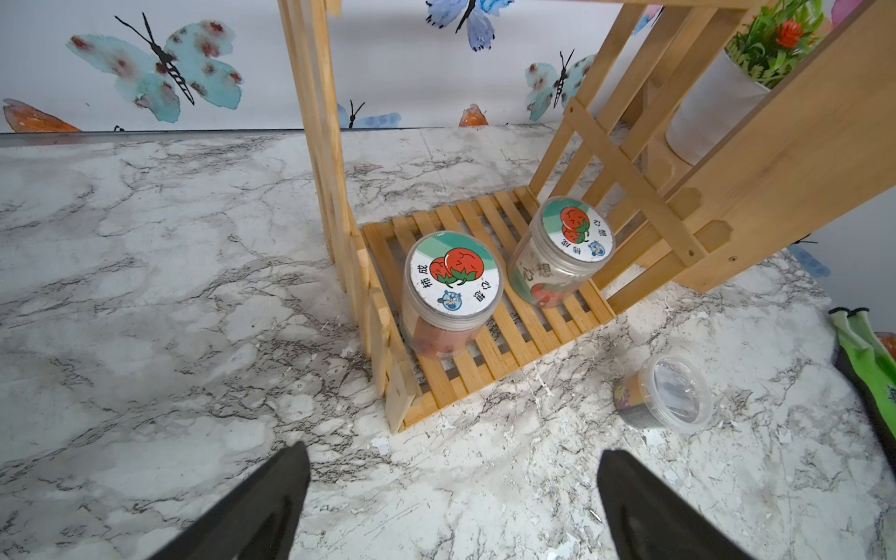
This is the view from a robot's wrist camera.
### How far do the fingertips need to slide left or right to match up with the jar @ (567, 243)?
10.9 cm right

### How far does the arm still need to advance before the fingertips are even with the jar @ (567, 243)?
21.9 cm

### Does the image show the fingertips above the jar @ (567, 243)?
no

